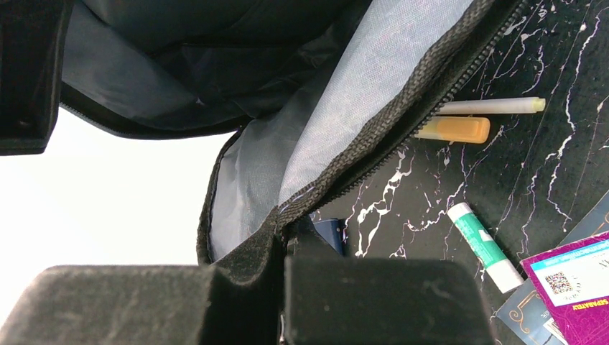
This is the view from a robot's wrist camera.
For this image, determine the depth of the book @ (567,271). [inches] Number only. 7.8
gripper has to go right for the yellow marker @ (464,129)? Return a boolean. true
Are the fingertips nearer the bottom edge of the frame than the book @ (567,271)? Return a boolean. false
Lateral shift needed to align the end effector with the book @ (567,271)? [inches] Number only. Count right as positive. +7.0
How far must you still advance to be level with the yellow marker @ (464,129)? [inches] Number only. 5.5
